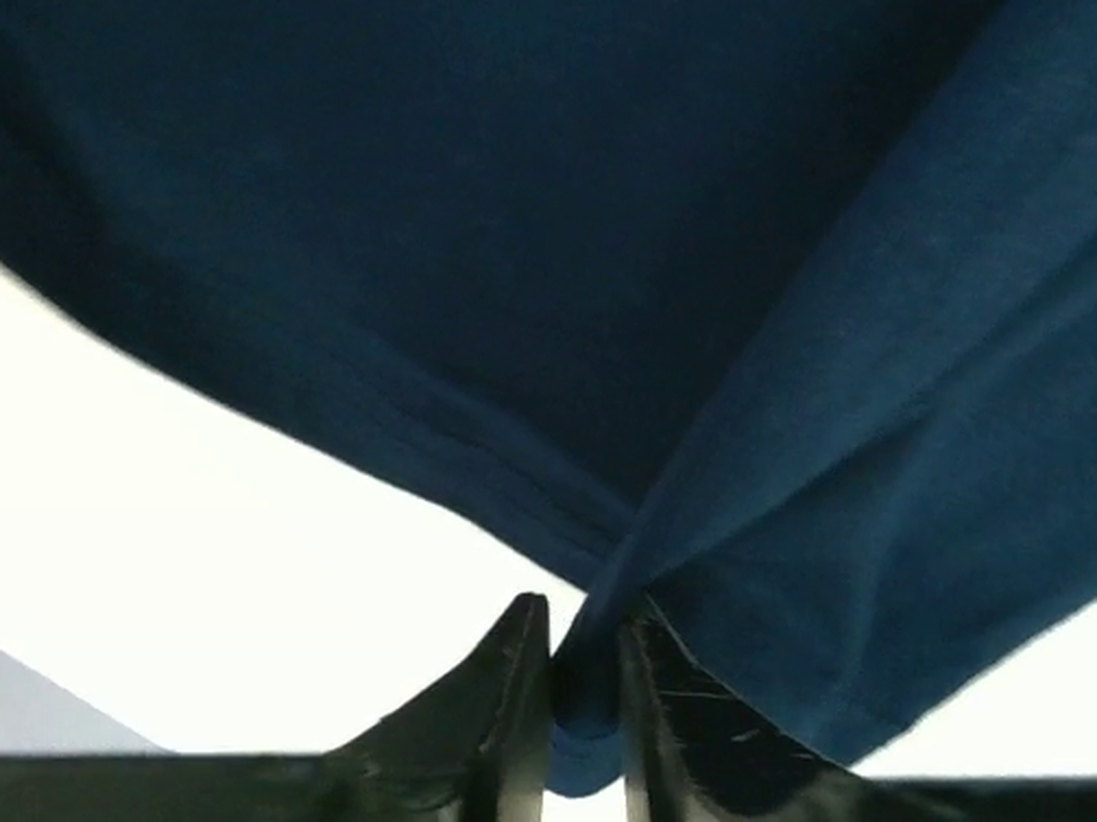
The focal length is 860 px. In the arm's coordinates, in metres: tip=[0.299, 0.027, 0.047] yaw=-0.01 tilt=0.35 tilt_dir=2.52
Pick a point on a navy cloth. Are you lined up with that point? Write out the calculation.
Navy cloth: at (818, 308)
Going straight down, the gripper lands at: (620, 518)
Error right in the image ≈ 0.030 m
Error up in the image ≈ 0.050 m
Image right, in the arm's axes = (cos(yaw), sin(yaw)) = (cos(-0.01), sin(-0.01)) = (1.000, -0.010)
Image up, in the arm's axes = (-sin(yaw), cos(yaw)) = (0.010, 1.000)
Move = error right · image right + error up · image up = 0.030 · (1.000, -0.010) + 0.050 · (0.010, 1.000) = (0.030, 0.050) m
New position = tip + move = (0.299, 0.027) + (0.030, 0.050) = (0.329, 0.077) m
Length of the move = √(0.030² + 0.050²) = 0.058 m
Lined up (within 0.02 m)? 0.058 ≥ 0.02, so no
